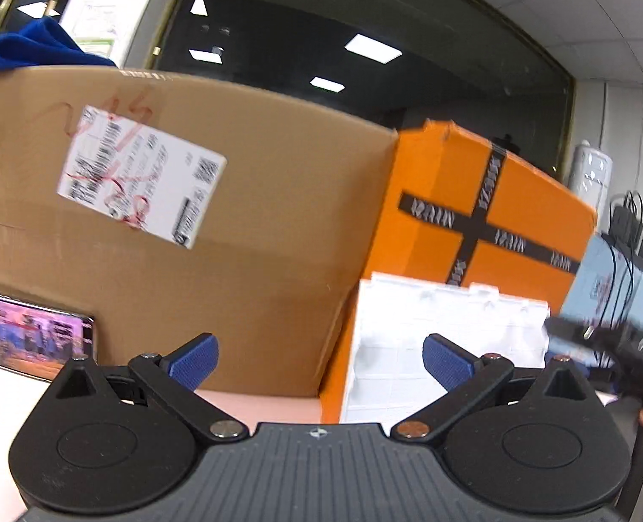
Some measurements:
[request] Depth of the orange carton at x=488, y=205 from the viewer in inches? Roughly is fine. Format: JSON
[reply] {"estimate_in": 8}
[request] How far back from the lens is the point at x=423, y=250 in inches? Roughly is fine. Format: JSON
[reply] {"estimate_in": 8}
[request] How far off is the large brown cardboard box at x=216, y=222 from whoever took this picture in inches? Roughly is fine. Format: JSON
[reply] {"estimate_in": 9}
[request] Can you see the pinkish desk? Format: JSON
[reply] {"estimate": true}
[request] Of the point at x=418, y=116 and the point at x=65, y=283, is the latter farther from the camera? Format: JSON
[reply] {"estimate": false}
